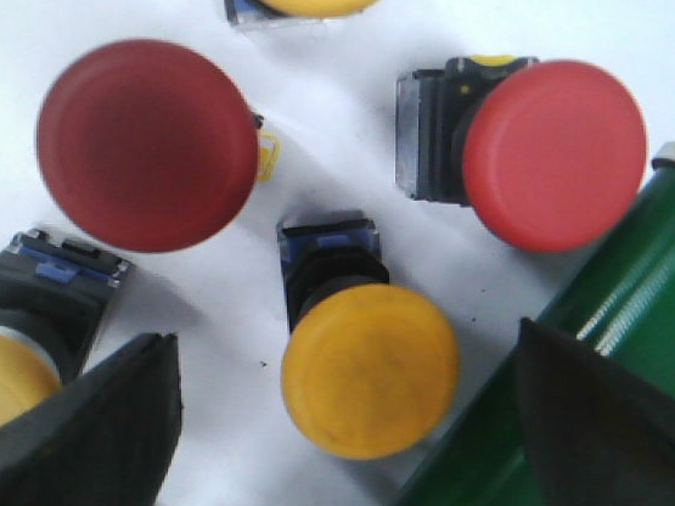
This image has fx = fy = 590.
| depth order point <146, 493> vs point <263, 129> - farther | point <263, 129> |
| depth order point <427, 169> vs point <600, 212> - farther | point <427, 169> |
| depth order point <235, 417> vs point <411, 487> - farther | point <235, 417> |
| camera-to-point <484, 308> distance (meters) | 0.208 |
